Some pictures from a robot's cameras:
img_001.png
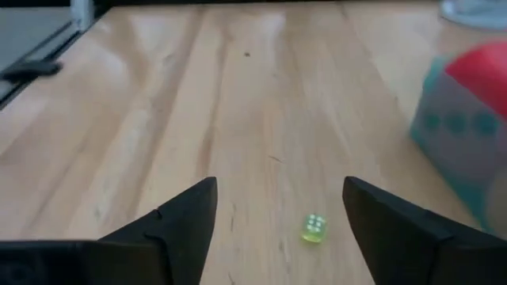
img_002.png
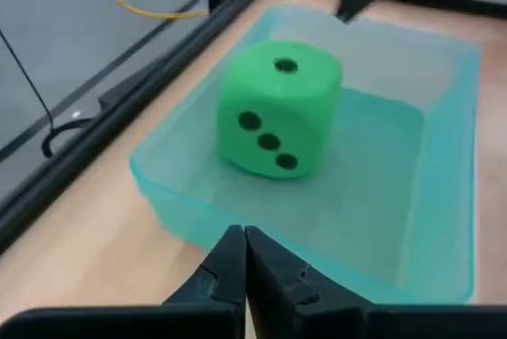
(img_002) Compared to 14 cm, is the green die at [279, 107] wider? No
